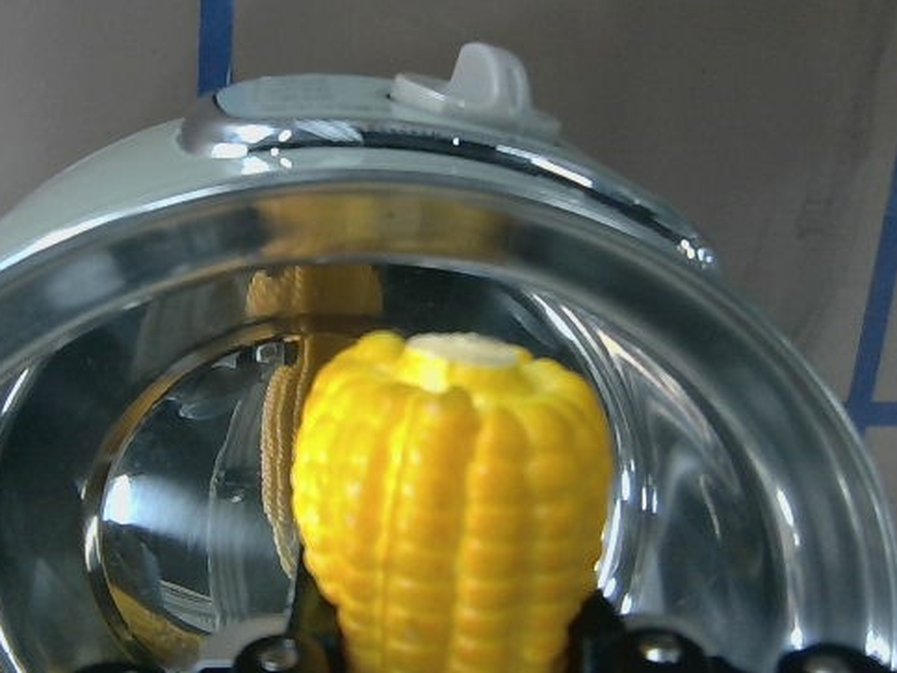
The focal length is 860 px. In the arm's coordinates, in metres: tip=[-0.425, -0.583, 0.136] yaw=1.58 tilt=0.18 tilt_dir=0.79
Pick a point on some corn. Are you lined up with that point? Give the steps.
Corn: at (454, 475)
Where the gripper would land: (431, 577)
Offset right in the image ≈ -0.004 m
Offset up in the image ≈ 0.037 m
Image right, in the arm's axes = (cos(yaw), sin(yaw)) = (cos(1.58), sin(1.58)) = (-0.009, 1.000)
Image up, in the arm's axes = (-sin(yaw), cos(yaw)) = (-1.000, -0.009)
Move = offset right · image right + offset up · image up = -0.004 · (-0.009, 1.000) + 0.037 · (-1.000, -0.009) = (-0.037, -0.004) m
New position = tip + move = (-0.425, -0.583) + (-0.037, -0.004) = (-0.462, -0.587) m
Distance to move = √((-0.037)² + (-0.004)²) = 0.037 m
Lined up (within 0.02 m)? 0.037 ≥ 0.02, so no
